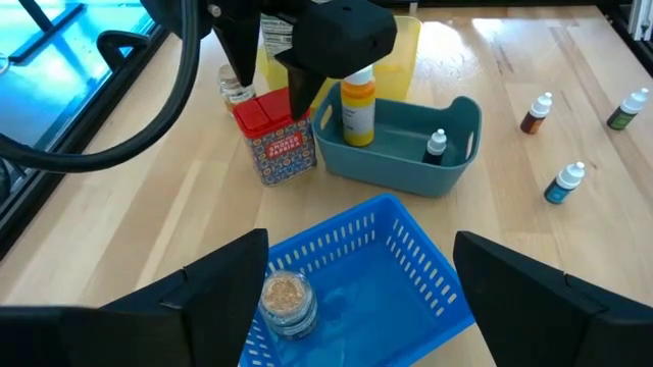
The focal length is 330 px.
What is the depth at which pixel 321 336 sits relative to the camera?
0.258m

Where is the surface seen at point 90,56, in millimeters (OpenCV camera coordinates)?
(-1574, -857, 2149)

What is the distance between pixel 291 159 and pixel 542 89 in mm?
339

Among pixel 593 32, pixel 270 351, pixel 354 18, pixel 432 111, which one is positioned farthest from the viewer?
pixel 593 32

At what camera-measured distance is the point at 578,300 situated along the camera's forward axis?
0.062 m

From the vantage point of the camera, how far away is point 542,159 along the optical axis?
354mm

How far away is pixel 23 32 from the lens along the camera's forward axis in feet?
7.555

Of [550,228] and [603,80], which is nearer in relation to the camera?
[550,228]

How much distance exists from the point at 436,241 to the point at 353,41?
20.1 cm

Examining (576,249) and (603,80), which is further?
(603,80)

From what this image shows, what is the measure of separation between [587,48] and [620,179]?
0.812 ft

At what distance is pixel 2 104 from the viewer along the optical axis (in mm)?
1878

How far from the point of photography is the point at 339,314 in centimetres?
26.7

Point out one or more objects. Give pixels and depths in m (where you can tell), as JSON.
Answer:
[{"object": "blue basket", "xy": [357, 275], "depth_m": 0.286}, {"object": "yellow bottle", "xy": [357, 102], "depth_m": 0.327}, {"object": "dropper bottle", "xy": [436, 146], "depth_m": 0.324}, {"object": "small jar", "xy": [286, 301], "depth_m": 0.221}, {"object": "teal tray", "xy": [403, 152]}]

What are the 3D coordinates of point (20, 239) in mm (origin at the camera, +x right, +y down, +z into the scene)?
(-313, 53, 331)

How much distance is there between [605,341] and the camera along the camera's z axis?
54 mm

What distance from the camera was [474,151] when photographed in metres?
0.286

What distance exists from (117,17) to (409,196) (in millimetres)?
2970
